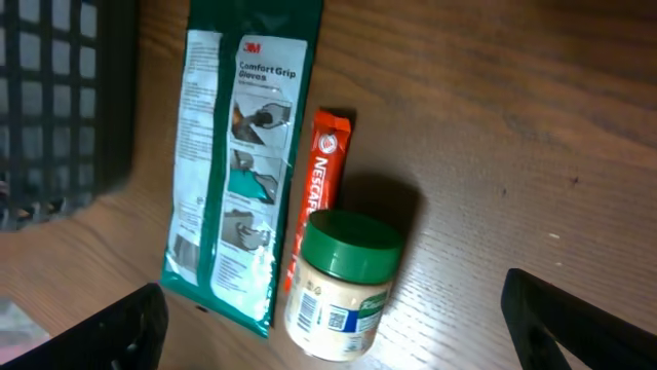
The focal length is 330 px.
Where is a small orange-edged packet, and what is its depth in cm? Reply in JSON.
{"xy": [332, 126], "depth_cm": 25.1}
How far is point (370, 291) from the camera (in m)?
0.203
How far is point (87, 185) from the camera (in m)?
0.329
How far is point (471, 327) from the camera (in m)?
0.231
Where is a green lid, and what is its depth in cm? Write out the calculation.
Pixel: (352, 246)
Opposite edges: (305, 231), (397, 262)
Apparent span = √((397 − 305)² + (262 − 231)²) = 97 px
Physical span ≈ 6.1 cm
Distance = focal length × physical span / apparent span = 330 × 6.1 / 97 = 20.8 cm
